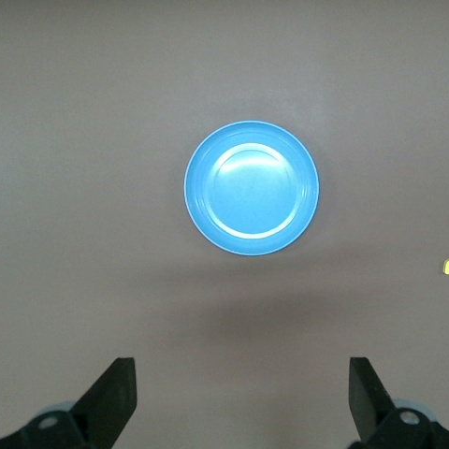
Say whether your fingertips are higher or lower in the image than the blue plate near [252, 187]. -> Lower.
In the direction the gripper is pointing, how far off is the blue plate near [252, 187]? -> 39 centimetres.
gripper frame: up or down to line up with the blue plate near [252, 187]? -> Up.
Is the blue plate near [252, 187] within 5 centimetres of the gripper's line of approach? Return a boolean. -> False
